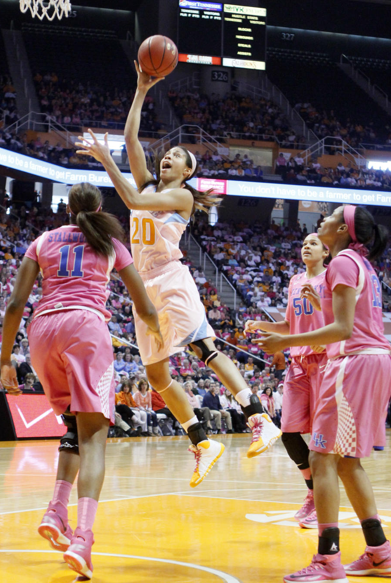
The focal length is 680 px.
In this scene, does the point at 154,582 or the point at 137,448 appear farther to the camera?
the point at 137,448

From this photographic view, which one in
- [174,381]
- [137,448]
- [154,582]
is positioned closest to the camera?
[154,582]

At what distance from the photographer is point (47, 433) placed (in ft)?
36.8

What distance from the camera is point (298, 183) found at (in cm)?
2467

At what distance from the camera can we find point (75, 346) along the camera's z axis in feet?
10.6

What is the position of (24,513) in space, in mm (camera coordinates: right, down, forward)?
(-1143, 1481, 4548)

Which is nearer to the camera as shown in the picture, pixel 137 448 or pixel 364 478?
pixel 364 478

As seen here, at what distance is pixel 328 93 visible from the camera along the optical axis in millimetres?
32504

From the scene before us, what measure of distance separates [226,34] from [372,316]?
2680 cm

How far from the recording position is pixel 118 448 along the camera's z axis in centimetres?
1009

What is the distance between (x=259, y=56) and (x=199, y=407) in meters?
19.3

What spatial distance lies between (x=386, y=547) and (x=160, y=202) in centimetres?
227

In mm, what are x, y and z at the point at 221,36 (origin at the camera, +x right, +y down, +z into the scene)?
(1063, -10323, 27792)

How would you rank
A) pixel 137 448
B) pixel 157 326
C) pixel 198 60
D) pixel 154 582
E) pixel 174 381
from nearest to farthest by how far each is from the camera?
pixel 154 582, pixel 157 326, pixel 174 381, pixel 137 448, pixel 198 60

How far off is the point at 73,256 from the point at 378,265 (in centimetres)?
2376

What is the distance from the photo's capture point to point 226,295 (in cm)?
2252

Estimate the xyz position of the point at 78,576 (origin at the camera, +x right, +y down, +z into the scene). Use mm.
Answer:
(-508, 1240, 2966)

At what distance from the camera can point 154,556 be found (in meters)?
3.40

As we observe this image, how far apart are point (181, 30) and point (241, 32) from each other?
101 inches

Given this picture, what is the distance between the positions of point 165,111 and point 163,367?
2469 centimetres

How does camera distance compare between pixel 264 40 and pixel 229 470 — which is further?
pixel 264 40

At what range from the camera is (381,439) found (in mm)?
3220

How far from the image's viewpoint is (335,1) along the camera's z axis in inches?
1327
